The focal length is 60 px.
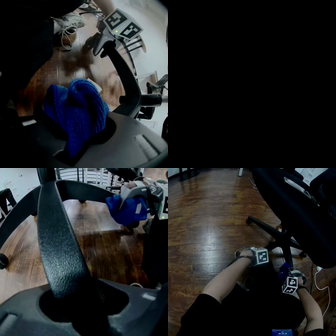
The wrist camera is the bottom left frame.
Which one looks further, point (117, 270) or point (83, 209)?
point (83, 209)

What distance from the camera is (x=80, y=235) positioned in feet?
0.667

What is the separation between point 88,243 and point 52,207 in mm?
140

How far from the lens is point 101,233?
0.683 feet

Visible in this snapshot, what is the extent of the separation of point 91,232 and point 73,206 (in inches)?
10.77

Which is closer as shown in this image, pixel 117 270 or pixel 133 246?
pixel 117 270

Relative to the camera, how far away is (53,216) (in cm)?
6.4

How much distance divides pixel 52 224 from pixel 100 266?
144 millimetres

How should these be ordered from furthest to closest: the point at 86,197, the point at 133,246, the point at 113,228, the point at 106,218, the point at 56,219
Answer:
1. the point at 106,218
2. the point at 113,228
3. the point at 133,246
4. the point at 86,197
5. the point at 56,219

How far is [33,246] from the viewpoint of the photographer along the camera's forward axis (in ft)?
0.601

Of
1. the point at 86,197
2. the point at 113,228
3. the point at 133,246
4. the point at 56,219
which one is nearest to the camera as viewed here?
the point at 56,219

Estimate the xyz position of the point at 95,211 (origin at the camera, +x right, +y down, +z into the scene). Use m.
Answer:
(0.070, -0.237, 0.292)

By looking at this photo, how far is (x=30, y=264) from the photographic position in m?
0.151

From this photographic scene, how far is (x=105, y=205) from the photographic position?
1.109 ft

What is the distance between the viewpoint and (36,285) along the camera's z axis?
12.4 cm

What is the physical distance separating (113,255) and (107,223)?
156 mm

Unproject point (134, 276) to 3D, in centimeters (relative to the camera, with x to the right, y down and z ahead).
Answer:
(15.3, 7.4, 13.7)

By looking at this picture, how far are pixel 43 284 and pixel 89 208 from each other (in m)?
0.422

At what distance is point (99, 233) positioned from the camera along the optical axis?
0.685 feet

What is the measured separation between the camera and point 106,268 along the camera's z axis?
151mm

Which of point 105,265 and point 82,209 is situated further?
point 82,209

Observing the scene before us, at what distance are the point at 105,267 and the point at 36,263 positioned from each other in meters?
0.209

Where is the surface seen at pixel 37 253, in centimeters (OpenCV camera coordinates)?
(-16.3, 0.4, 17.0)
